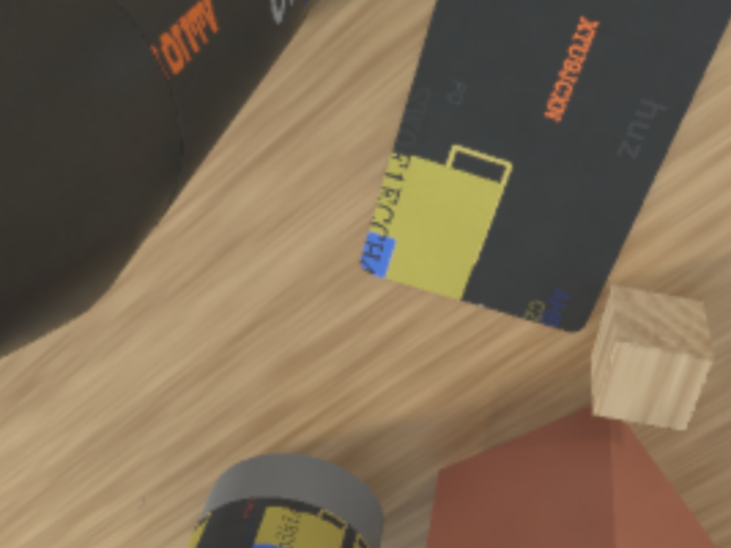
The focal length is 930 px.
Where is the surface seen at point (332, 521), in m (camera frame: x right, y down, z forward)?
(-0.007, 0.062, 0.239)

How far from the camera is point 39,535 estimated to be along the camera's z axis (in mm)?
288

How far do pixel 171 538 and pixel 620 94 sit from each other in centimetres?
18.2

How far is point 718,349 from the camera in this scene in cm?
21.0

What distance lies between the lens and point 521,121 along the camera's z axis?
0.19 meters

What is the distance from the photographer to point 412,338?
0.736 feet

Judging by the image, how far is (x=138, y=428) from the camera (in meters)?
0.26

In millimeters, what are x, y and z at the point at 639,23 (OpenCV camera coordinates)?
(52, -48, 170)

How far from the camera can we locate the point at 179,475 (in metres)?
0.27

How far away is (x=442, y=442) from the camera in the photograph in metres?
0.24

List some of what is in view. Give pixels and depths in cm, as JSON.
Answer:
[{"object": "cube", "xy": [650, 357], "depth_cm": 18.8}, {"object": "card", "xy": [537, 116], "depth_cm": 18.5}]

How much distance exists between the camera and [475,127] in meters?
0.19
